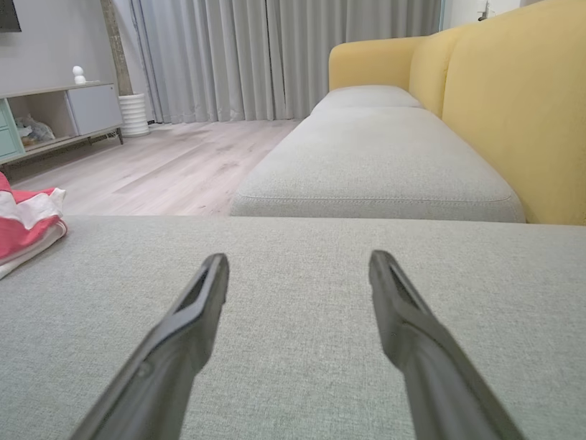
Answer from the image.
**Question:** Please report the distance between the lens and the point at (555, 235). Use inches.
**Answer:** 15.6 in.

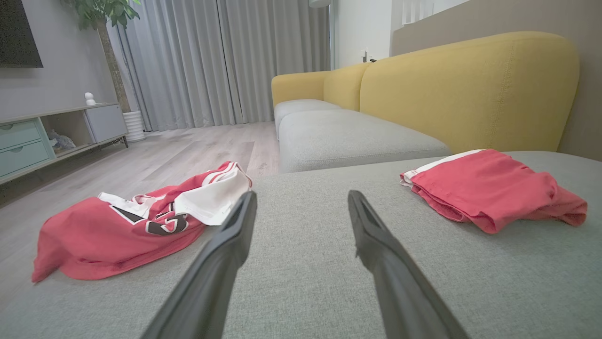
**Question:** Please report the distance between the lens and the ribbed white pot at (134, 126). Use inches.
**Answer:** 111.9 in.

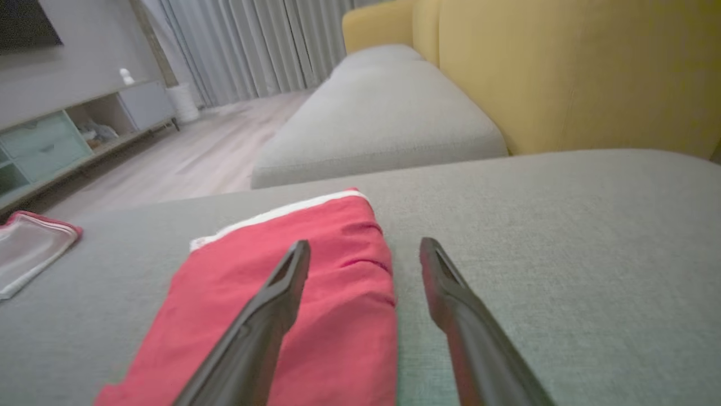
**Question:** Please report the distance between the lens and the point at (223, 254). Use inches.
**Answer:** 8.0 in.

